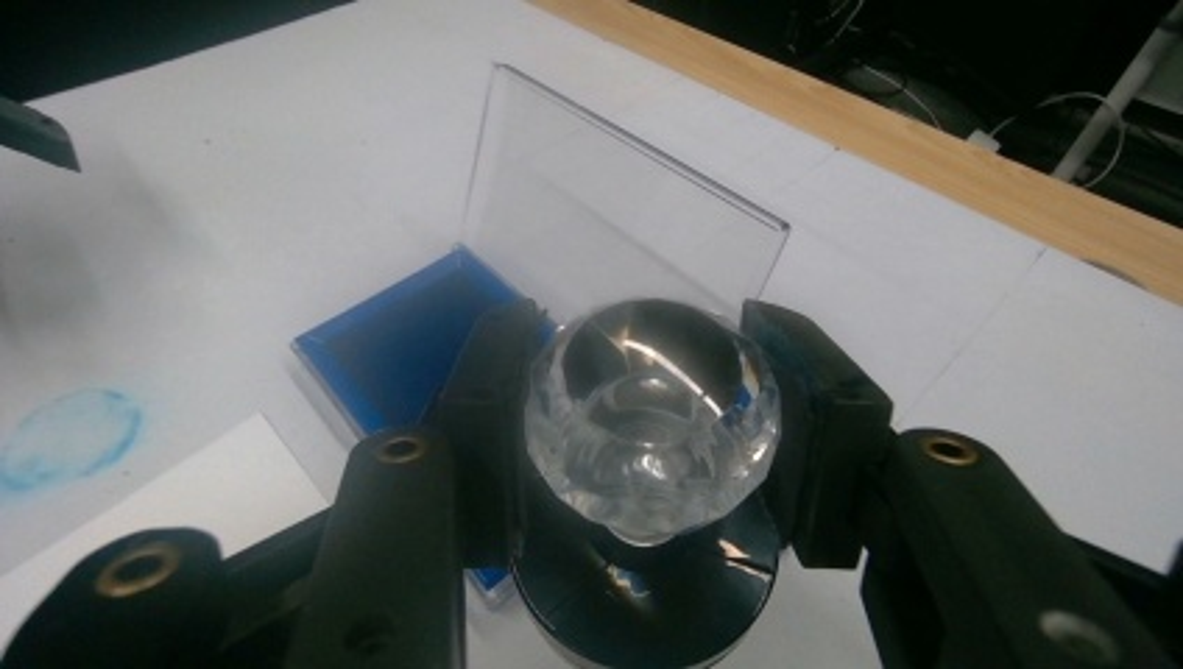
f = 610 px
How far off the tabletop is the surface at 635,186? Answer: 0.075 m
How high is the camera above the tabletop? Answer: 0.203 m
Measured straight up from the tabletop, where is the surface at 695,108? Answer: 0.000 m
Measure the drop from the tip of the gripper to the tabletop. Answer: 0.112 m
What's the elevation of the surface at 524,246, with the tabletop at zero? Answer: 0.026 m
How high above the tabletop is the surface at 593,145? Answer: 0.081 m
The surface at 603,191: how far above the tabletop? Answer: 0.067 m
